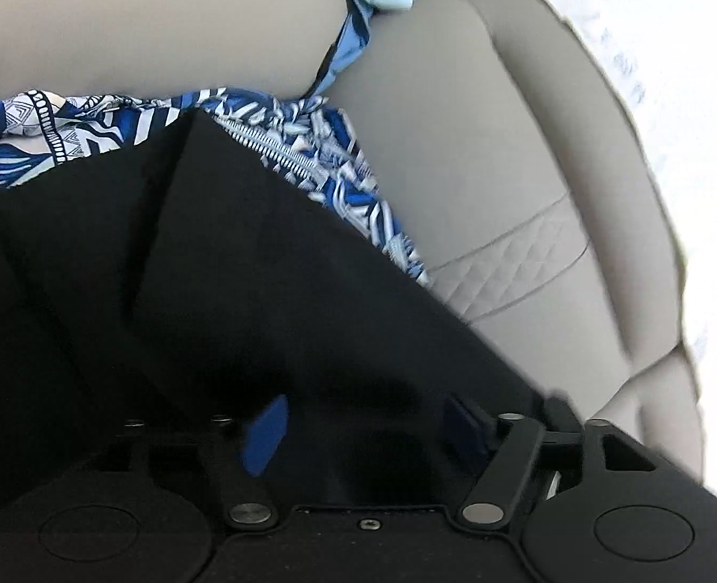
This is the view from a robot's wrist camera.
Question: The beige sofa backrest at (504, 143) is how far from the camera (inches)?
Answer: Roughly 16.5 in

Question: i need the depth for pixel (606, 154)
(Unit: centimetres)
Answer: Roughly 42.1 cm

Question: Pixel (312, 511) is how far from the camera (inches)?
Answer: Roughly 2.4 in

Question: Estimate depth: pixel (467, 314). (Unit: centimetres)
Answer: Roughly 47.9 cm

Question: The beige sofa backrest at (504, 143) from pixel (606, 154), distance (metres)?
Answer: Roughly 0.150 m

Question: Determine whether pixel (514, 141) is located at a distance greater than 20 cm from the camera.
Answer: Yes

